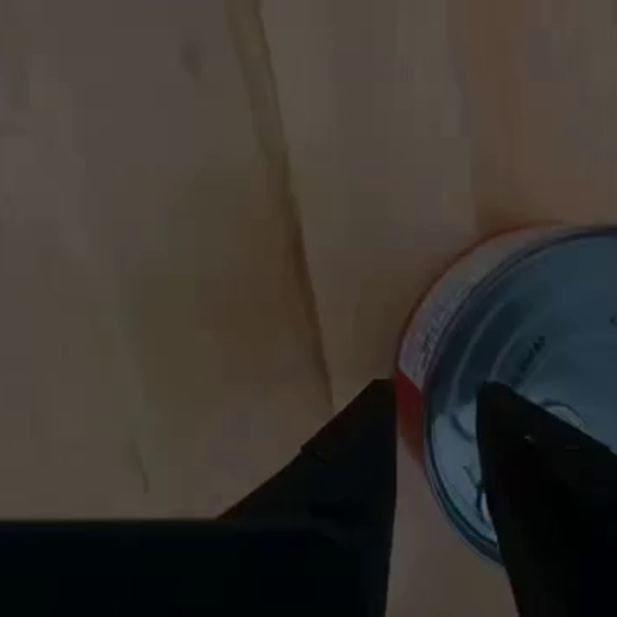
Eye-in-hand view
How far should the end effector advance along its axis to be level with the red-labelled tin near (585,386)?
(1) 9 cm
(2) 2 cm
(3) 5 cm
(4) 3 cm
2
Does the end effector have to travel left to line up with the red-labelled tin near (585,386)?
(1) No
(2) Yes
1
